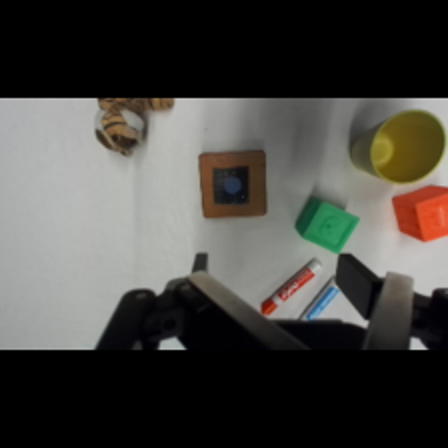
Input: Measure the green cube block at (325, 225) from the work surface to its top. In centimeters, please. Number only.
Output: 4.8
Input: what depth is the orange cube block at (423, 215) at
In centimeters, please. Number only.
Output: 30.9
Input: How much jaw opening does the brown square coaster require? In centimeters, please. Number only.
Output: 8.4
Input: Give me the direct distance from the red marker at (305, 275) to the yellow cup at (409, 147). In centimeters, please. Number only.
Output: 22.1
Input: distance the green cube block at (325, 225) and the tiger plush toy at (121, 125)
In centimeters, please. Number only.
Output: 29.2
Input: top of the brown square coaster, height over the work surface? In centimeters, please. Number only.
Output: 3.7
